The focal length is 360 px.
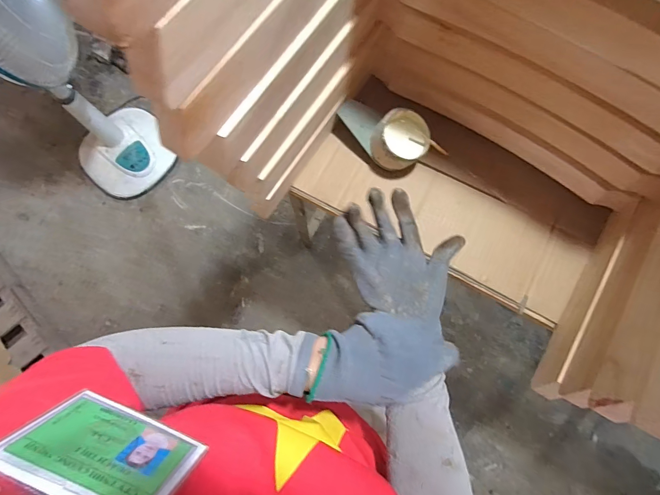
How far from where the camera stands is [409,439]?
1.130 ft

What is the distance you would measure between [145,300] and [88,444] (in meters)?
1.253

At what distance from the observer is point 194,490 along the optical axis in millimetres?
205

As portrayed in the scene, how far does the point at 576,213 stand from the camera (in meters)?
0.574

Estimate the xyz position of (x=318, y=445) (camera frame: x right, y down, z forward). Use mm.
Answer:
(-9, 148, 269)

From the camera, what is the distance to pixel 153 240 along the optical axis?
4.573 feet

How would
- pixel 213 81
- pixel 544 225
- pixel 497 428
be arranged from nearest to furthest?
pixel 213 81 → pixel 544 225 → pixel 497 428

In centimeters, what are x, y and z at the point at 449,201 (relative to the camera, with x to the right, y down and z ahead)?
(20.2, -7.8, 60.8)

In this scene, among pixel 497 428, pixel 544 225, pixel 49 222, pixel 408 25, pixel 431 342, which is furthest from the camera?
pixel 49 222

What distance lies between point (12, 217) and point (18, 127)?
1.263ft

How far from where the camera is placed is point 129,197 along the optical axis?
4.663 feet

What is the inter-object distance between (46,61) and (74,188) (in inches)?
27.29

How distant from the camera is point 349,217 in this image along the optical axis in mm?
396

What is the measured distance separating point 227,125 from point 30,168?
1622 millimetres

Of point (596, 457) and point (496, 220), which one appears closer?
point (496, 220)

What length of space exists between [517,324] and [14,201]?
1.960 m

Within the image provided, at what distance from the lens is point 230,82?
0.303 m

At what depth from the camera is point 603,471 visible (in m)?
1.266

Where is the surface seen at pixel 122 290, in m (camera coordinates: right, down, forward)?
(-0.776, 0.161, 1.347)

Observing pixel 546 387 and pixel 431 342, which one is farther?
pixel 546 387

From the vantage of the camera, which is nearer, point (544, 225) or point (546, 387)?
point (546, 387)

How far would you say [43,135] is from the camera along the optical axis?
1481 millimetres

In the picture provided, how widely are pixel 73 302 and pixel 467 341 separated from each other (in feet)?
4.800
